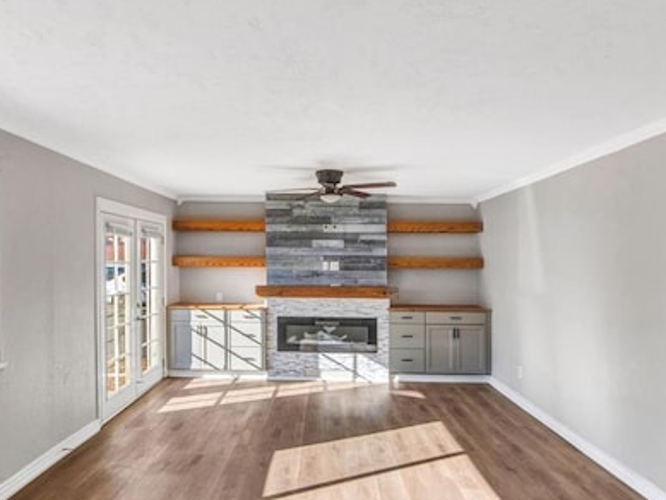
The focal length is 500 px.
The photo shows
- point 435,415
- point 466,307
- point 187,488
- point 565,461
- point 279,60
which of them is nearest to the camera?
point 279,60

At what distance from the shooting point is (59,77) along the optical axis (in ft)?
7.81

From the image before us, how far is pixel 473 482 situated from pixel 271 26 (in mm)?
3117

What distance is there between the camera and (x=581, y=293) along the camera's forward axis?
163 inches

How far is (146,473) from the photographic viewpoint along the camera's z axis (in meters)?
3.41

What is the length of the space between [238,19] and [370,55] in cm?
60

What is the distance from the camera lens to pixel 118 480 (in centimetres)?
328

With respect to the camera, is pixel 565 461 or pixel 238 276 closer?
pixel 565 461

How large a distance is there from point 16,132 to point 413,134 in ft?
8.69

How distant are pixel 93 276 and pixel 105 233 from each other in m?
0.50

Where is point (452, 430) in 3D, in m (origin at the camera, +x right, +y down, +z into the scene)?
(1.07, 1.64, 4.47)

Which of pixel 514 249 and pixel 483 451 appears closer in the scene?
pixel 483 451

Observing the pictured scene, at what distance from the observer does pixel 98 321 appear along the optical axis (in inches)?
171

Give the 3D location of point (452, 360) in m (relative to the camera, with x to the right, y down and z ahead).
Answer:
(1.50, 1.42, 6.34)

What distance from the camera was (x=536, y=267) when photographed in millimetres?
5015

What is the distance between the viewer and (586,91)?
2680 mm

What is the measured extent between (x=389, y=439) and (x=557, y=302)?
6.37 ft

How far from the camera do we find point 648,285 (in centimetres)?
333

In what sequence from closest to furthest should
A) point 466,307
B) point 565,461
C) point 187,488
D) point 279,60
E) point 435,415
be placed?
point 279,60, point 187,488, point 565,461, point 435,415, point 466,307

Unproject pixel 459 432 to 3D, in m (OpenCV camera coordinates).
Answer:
(1.12, 1.64, 4.44)

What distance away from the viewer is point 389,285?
6862mm

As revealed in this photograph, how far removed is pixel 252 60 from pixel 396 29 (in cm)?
64
